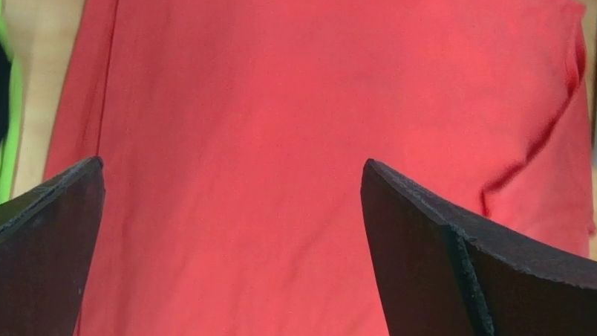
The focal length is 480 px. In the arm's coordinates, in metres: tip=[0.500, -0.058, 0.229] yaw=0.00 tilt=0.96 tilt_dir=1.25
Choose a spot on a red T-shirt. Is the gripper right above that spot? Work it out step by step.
Red T-shirt: pixel (333, 94)
Going straight down, the gripper lands at: (112, 140)
Gap right in the picture ~ 0.189 m
Gap up in the picture ~ 0.038 m
Picture right, in the arm's axes = (cos(yaw), sin(yaw)) = (cos(0.00), sin(0.00)) = (1.000, 0.000)
Picture up, in the arm's axes = (-sin(yaw), cos(yaw)) = (0.000, 1.000)
Move = gap right * picture right + gap up * picture up = 0.189 * (1.000, 0.000) + 0.038 * (0.000, 1.000) = (0.189, 0.038) m
Target = tip + move = (0.500, -0.058) + (0.189, 0.038) = (0.689, -0.020) m
Length of the move = sqrt(0.189**2 + 0.038**2) = 0.193 m
Lined up (within 0.02 m)? 0.193 >= 0.02, so no
